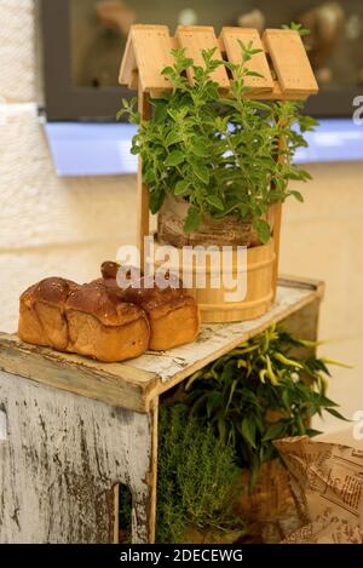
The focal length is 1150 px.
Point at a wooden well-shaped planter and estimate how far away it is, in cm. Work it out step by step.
Position in the image: (268, 87)
Endpoints: (209, 27), (238, 320)
Apparent span = √((238 - 209)² + (320 - 27)²) = 294 px
Real span ≈ 43.9 cm
Distance from the camera = focal length · real span / apparent span = 1150 · 43.9 / 294 = 171.7 cm
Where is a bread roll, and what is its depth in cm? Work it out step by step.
Position in the image: (82, 320)
Endpoints: (21, 305), (149, 337)
Apparent span = √((149 - 21)² + (337 - 305)²) = 132 px
Real span ≈ 18.2 cm
Distance from the camera = focal length · real span / apparent span = 1150 · 18.2 / 132 = 158.6 cm
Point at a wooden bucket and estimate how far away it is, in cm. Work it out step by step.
Position in the image: (220, 293)
Endpoints: (156, 267), (274, 284)
Apparent span = √((274 - 156)² + (284 - 267)²) = 119 px
Real span ≈ 17.9 cm
Distance from the camera = focal length · real span / apparent span = 1150 · 17.9 / 119 = 173.0 cm
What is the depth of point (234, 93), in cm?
163.6
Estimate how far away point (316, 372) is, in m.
2.073
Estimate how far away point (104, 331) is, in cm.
155.6
